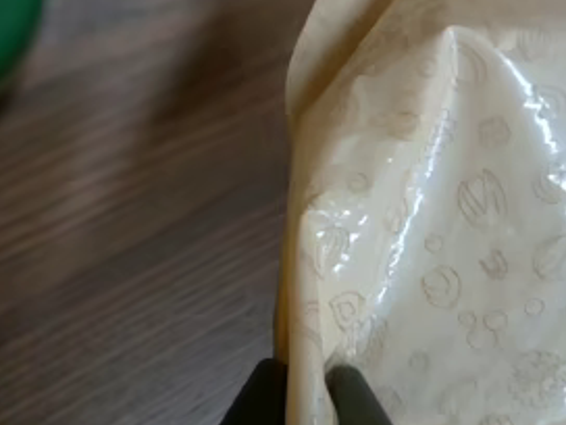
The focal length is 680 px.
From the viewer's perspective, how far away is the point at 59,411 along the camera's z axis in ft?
0.784

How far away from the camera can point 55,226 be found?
0.230m

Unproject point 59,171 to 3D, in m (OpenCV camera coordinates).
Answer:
(-0.074, -0.014, 0.228)

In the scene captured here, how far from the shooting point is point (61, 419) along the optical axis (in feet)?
0.786

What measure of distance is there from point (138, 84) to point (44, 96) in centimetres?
3.1

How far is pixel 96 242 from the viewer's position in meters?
0.235

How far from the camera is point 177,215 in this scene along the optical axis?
0.795 feet

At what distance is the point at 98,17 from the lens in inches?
8.82

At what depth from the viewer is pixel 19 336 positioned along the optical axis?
23.1 centimetres

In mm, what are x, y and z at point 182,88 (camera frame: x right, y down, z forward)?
(-35, -44, 237)

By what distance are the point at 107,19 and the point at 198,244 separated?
0.276ft

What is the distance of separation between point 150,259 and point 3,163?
5.8cm

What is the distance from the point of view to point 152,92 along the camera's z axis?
0.766ft

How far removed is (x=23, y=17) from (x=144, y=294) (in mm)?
123

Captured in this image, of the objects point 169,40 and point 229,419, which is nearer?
point 229,419

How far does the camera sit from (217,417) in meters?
0.258

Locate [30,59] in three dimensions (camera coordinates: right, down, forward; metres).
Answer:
(-0.082, -0.050, 0.219)

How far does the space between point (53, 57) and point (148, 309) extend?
0.092 m

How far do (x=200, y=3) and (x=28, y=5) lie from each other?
10.1 centimetres
